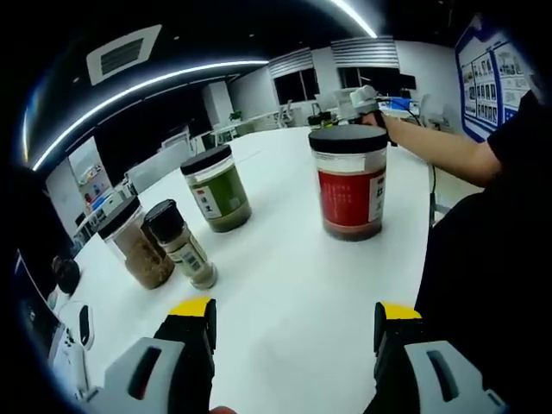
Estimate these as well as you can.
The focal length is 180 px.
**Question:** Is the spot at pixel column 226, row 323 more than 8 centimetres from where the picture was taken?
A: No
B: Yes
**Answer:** B: Yes

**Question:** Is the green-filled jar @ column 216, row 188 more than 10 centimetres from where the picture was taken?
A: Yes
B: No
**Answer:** A: Yes

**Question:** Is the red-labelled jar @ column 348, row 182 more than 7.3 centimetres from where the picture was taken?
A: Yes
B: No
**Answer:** A: Yes

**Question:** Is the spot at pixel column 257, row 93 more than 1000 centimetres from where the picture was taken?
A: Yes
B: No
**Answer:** B: No

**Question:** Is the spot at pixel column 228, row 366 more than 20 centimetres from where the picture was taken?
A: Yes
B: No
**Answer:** B: No

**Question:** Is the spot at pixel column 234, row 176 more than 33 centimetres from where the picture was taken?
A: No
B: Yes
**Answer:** A: No

